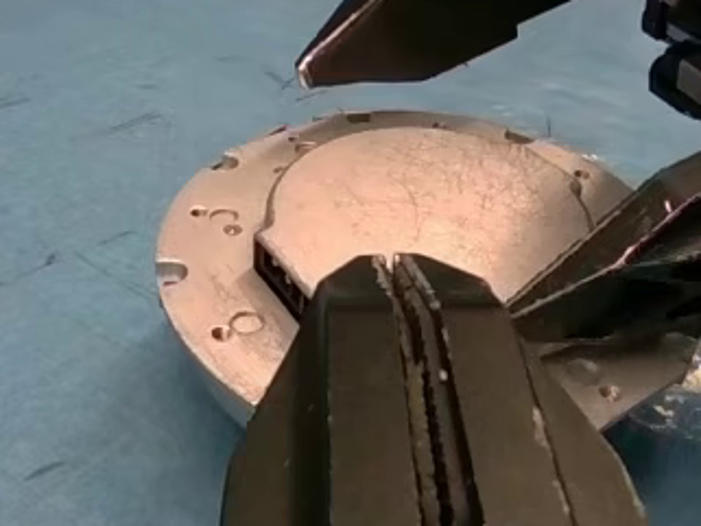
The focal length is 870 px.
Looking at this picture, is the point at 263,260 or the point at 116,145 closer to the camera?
the point at 263,260

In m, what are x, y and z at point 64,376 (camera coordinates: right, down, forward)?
(-0.057, 0.023, 0.173)

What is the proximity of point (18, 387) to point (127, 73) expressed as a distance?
159 millimetres

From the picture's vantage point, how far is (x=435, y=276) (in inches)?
3.55

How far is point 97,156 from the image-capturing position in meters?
0.248

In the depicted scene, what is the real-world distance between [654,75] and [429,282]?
0.118m

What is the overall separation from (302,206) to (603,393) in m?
0.056

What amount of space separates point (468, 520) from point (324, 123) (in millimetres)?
123

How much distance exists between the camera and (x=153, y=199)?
0.229 metres

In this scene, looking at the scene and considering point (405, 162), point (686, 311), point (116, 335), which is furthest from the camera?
point (116, 335)

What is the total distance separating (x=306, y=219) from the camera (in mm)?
144

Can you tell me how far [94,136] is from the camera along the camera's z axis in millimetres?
257

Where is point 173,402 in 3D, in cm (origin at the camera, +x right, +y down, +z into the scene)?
(-3.5, 2.7, 16.9)

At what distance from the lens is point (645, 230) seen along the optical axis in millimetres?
124

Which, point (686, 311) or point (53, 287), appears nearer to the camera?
point (686, 311)

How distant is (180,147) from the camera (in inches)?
10.05

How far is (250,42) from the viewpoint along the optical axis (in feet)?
1.079

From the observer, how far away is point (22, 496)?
14.9 centimetres

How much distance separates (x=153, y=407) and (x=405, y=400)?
0.358 ft

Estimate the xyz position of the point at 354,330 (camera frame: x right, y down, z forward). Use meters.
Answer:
(0.000, 0.006, 0.078)

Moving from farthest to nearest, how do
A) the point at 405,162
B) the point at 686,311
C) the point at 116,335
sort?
the point at 116,335 > the point at 405,162 > the point at 686,311

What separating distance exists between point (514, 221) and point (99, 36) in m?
0.235

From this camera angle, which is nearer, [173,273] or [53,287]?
[173,273]
